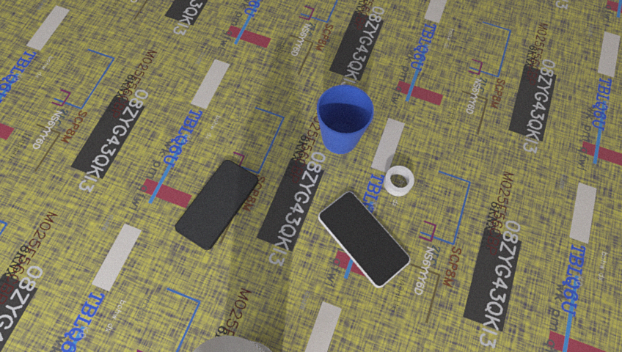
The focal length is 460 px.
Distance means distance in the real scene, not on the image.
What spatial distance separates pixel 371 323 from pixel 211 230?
0.947 feet

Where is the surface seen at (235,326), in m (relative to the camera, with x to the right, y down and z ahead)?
(-0.113, 0.227, 0.686)

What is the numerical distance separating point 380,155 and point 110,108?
488 mm

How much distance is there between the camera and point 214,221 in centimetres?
73.6

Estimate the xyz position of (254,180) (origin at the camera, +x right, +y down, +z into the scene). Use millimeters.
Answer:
(-95, 7, 763)

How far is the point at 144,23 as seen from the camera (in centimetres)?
88.6

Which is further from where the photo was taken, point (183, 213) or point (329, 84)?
point (329, 84)

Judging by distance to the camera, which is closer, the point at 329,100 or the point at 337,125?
the point at 329,100

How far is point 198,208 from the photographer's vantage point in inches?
29.26

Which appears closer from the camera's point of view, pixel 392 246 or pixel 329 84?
pixel 392 246

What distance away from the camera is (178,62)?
85.5 cm

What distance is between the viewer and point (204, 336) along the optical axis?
67.9 cm

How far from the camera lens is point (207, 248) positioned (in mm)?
720

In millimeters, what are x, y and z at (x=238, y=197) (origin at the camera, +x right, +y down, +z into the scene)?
(-120, 36, 751)

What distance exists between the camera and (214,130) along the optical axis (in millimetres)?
805

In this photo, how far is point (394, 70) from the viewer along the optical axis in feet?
2.819

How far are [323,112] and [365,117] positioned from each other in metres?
0.070

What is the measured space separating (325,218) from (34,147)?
51.6cm

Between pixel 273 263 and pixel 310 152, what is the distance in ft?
0.665

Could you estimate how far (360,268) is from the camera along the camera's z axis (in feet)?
2.345

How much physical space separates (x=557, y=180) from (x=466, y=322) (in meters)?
0.299
